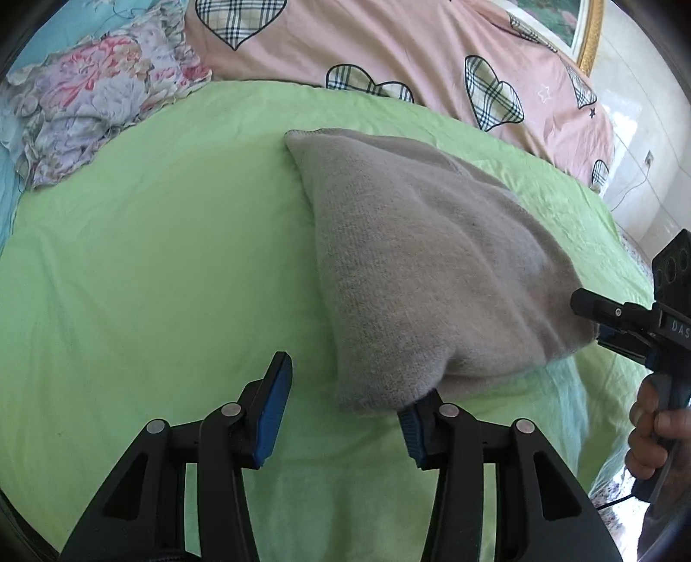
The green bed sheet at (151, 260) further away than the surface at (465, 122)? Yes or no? No
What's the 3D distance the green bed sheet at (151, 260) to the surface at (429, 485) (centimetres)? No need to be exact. They're about 22 cm apart.
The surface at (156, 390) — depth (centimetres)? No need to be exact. Somewhere near 10 cm.
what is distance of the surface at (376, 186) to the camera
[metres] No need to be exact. I'd estimate 0.15 m.
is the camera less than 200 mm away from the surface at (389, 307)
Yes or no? Yes
